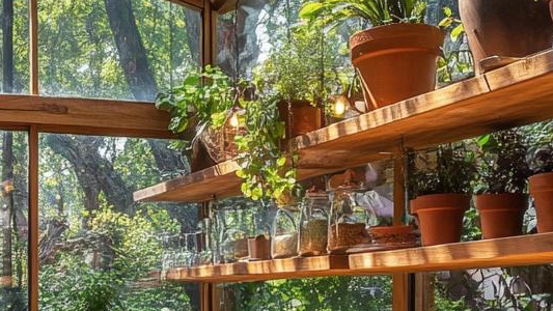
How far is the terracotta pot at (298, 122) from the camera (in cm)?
409.8
